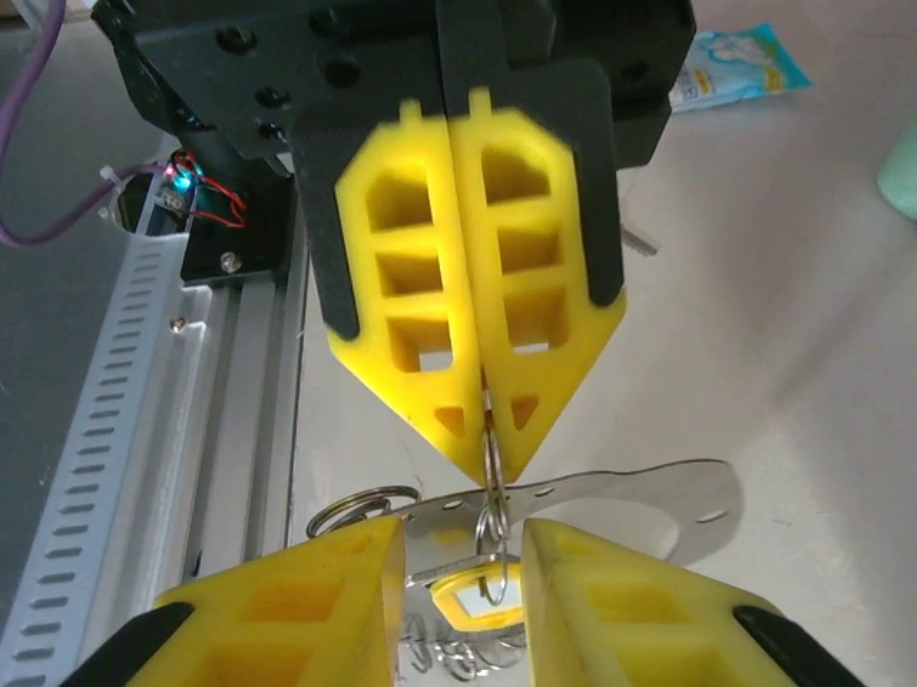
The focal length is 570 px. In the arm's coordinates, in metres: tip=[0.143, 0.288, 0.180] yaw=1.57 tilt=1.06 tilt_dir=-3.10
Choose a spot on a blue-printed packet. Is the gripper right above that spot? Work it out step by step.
Blue-printed packet: pixel (740, 65)
Going straight down, the gripper lands at: (492, 646)
Error right in the picture ≈ 0.190 m
Error up in the picture ≈ 0.368 m
Picture right, in the arm's axes = (cos(yaw), sin(yaw)) = (cos(1.57), sin(1.57)) = (0.001, 1.000)
Picture up, in the arm's axes = (-sin(yaw), cos(yaw)) = (-1.000, 0.001)
Move = error right * picture right + error up * picture up = 0.190 * (0.001, 1.000) + 0.368 * (-1.000, 0.001) = (-0.368, 0.190) m
Target = tip + move = (0.143, 0.288) + (-0.368, 0.190) = (-0.225, 0.478) m
Distance to move = sqrt((-0.368)^2 + 0.190^2) = 0.414 m
Lined up (within 0.02 m)? 0.414 >= 0.02, so no
